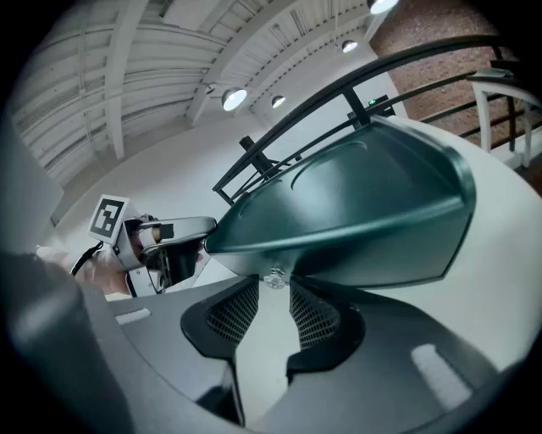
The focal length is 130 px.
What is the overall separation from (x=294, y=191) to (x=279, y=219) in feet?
0.10

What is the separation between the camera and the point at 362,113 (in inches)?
19.95

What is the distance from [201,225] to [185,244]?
0.06m

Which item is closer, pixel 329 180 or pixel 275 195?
pixel 329 180

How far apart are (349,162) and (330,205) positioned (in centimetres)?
4.4

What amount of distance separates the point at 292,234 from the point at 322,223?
2.0 cm

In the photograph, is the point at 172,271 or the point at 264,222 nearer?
the point at 264,222

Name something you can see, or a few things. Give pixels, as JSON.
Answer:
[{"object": "small metal clasp", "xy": [273, 278]}]

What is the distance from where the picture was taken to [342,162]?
0.300ft

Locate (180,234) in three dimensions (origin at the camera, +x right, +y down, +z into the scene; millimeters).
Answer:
(-121, 26, 148)

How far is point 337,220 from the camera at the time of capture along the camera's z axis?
64 millimetres

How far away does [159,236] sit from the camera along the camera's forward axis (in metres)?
0.13

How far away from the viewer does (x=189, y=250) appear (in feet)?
0.61

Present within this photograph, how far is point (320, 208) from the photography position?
79 mm

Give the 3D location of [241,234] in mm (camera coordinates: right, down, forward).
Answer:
(-32, 20, 132)

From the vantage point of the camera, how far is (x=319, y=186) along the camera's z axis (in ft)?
0.31

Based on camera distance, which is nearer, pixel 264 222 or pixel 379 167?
pixel 379 167

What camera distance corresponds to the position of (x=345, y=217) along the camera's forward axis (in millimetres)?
62
